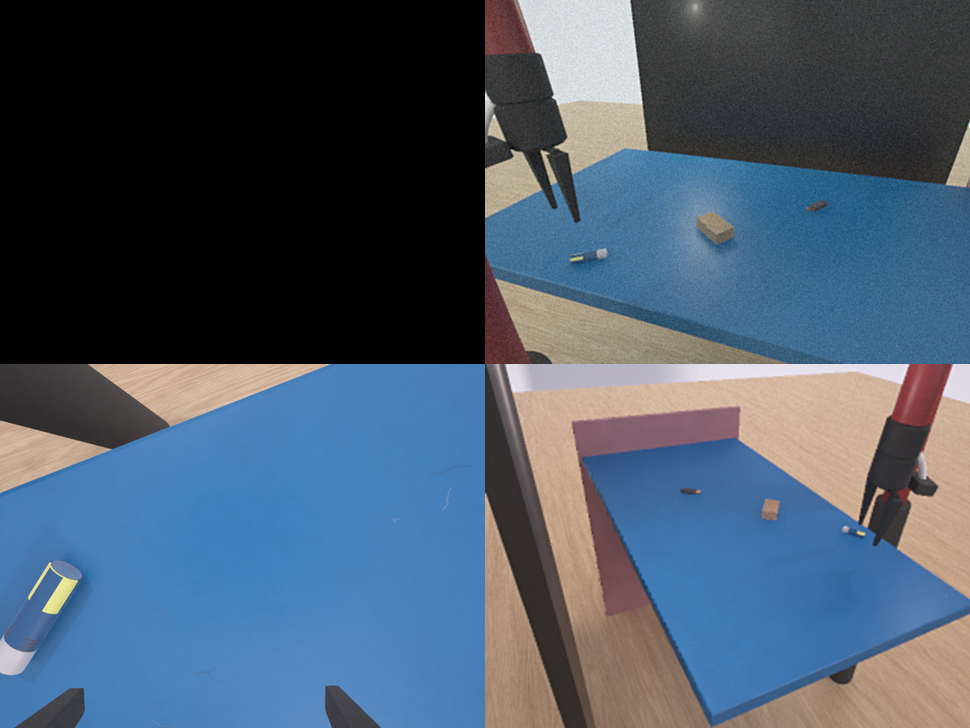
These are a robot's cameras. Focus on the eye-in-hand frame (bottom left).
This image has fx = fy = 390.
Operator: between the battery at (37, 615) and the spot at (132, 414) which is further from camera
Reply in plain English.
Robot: Of the battery at (37, 615) and the spot at (132, 414), the more remote from the camera is the spot at (132, 414).
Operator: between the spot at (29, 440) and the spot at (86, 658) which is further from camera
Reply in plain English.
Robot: Of the spot at (29, 440) and the spot at (86, 658), the more remote from the camera is the spot at (29, 440).
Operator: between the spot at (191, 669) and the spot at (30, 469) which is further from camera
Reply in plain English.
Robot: Of the spot at (191, 669) and the spot at (30, 469), the more remote from the camera is the spot at (30, 469).
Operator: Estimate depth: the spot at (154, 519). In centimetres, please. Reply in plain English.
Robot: The distance between the lens and the spot at (154, 519) is 16.1 centimetres.
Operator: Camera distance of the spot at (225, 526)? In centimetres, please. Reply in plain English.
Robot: The depth of the spot at (225, 526) is 16.1 centimetres.
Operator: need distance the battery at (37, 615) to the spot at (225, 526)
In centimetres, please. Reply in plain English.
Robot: Between the battery at (37, 615) and the spot at (225, 526), the distance is 8.3 centimetres.
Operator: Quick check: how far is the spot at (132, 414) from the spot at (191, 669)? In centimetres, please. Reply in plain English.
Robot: In the real scene, the spot at (132, 414) and the spot at (191, 669) are separated by 46.7 centimetres, point to point.
